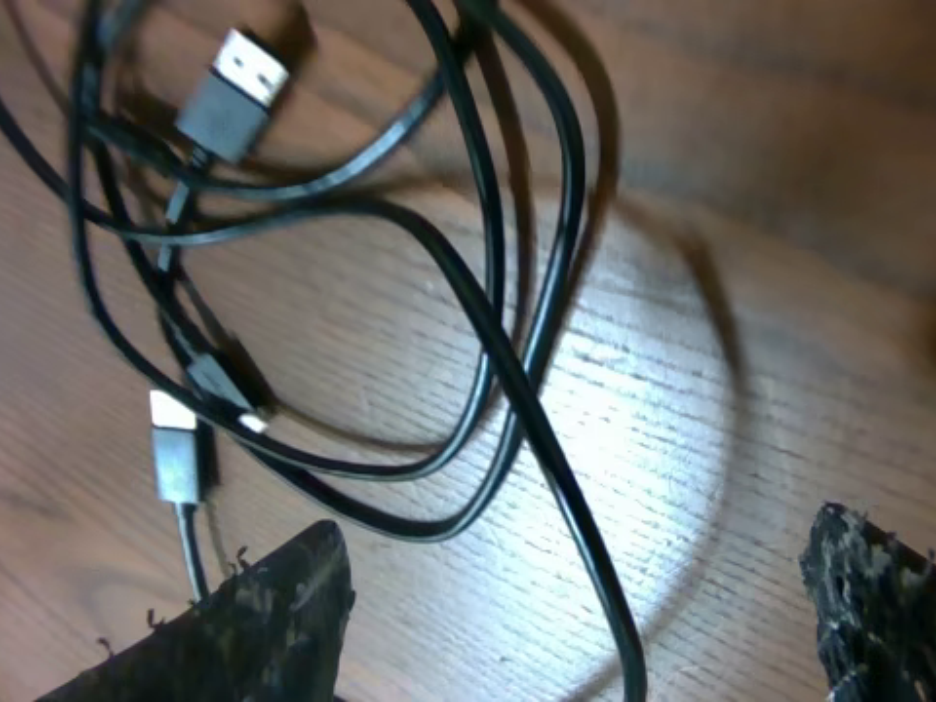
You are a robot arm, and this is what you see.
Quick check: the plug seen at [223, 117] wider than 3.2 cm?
no
